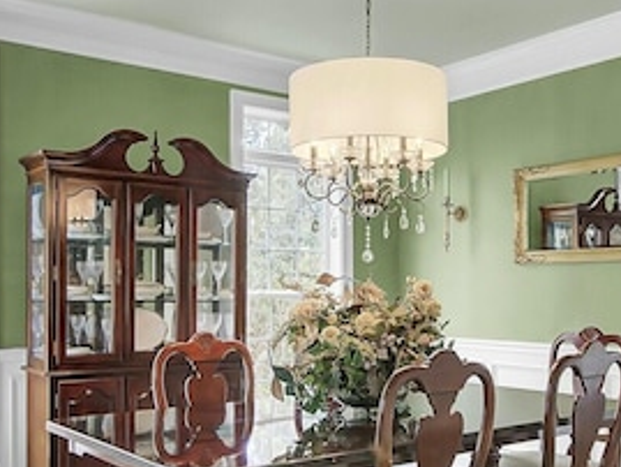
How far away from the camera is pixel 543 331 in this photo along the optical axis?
506 cm

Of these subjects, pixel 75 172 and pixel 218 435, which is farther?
pixel 75 172

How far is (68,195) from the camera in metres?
4.41

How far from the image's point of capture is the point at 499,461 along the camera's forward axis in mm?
3598

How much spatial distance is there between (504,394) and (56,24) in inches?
121

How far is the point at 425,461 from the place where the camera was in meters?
2.24

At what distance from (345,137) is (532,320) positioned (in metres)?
2.55

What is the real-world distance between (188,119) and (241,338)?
138 centimetres

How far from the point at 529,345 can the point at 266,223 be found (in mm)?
1868

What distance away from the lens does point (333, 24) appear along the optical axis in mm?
4850

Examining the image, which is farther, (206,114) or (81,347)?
(206,114)

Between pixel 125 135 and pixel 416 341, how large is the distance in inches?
92.7

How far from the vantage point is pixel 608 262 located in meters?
4.72

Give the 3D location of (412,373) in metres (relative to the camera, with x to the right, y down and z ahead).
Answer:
(0.26, 0.36, 2.18)

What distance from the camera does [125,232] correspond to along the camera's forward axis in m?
4.56

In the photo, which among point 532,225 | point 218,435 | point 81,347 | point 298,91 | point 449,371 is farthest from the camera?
point 532,225

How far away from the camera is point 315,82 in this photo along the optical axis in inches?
123

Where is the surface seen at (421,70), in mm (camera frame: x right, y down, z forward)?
(394, -569, 3084)

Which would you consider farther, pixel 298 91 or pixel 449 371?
pixel 298 91

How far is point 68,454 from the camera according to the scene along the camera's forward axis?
426cm

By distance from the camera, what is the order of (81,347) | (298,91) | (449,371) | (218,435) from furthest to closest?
(81,347)
(298,91)
(218,435)
(449,371)

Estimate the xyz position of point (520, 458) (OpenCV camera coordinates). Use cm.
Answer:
(91, 98, 365)

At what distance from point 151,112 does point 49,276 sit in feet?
4.18
